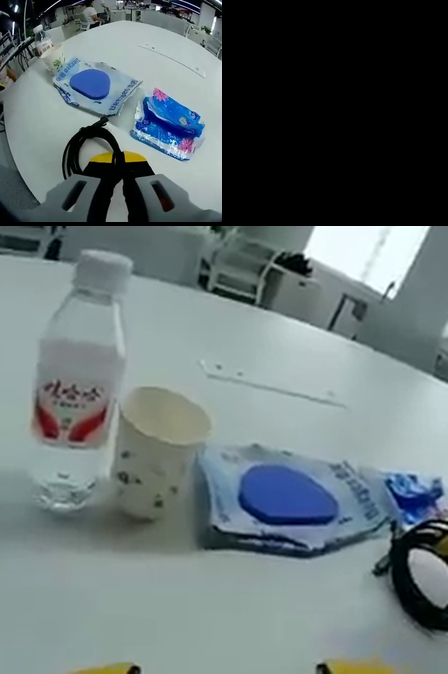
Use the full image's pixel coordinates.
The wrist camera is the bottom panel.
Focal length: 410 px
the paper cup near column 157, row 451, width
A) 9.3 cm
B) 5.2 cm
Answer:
B
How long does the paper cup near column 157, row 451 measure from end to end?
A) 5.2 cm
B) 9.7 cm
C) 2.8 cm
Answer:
B
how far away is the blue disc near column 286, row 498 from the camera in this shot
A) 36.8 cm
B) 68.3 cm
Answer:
A
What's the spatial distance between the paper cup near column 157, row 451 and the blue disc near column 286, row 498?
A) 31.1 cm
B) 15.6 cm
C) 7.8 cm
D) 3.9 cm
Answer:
B
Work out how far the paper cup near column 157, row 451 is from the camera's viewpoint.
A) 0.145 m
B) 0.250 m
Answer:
B
